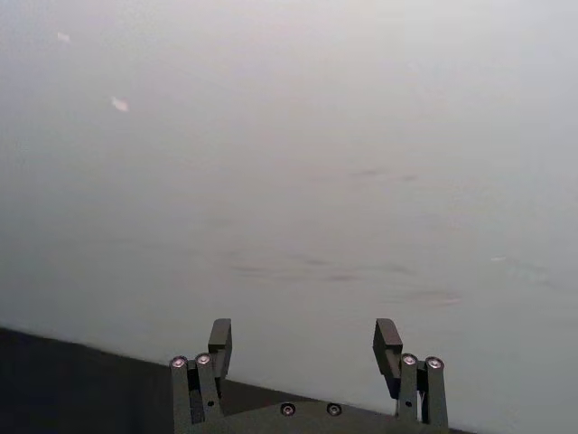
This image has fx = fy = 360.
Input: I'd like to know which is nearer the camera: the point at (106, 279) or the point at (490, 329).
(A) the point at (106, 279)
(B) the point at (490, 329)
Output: B
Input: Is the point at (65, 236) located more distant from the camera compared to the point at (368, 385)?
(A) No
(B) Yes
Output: B
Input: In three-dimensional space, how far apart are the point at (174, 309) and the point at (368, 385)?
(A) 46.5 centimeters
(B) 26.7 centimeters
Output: B
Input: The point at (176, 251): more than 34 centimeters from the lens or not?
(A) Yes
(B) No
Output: A
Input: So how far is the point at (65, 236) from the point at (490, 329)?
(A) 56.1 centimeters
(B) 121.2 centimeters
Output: A
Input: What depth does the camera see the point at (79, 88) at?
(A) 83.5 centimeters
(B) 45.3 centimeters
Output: B
